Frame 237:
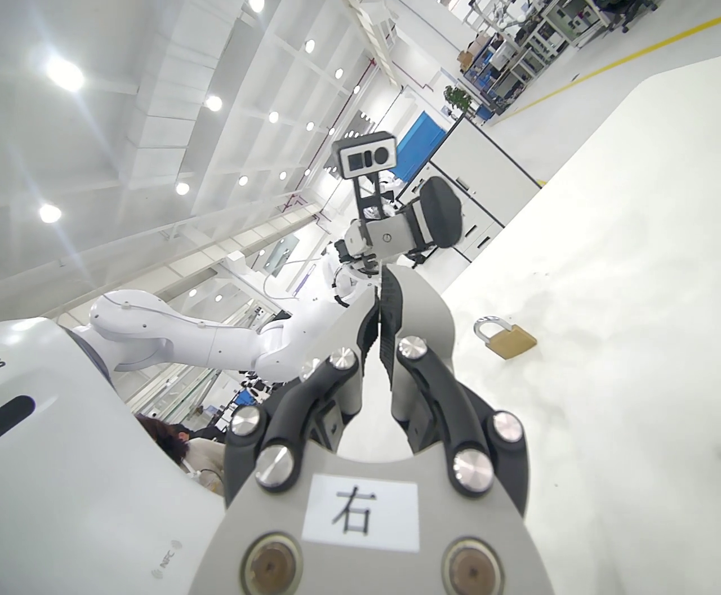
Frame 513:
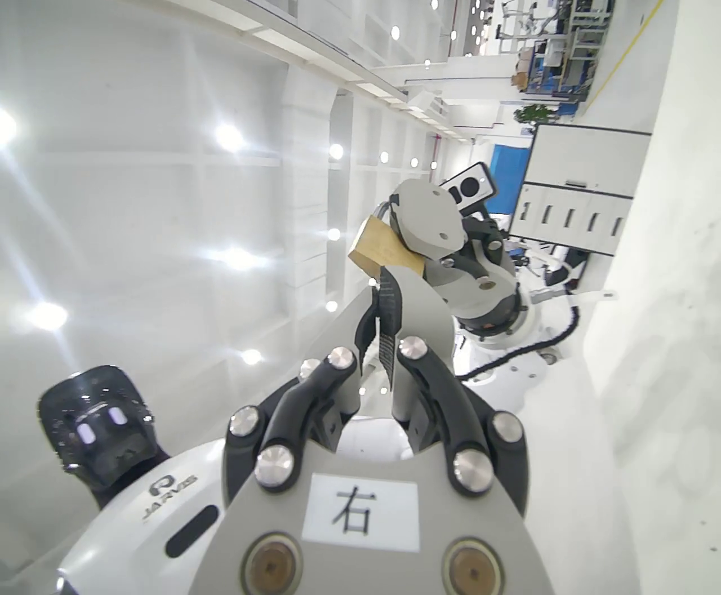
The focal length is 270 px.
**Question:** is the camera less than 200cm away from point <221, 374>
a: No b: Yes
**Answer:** a: No

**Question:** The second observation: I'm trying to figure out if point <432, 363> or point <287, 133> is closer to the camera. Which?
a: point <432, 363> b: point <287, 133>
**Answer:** a: point <432, 363>

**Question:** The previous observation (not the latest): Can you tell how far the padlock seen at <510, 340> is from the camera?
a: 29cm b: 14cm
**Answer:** a: 29cm

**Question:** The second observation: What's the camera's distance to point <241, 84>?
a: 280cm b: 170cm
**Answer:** a: 280cm

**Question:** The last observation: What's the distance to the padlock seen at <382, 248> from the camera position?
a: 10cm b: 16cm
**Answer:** b: 16cm

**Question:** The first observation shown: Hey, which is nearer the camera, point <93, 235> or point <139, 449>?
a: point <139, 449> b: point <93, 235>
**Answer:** a: point <139, 449>

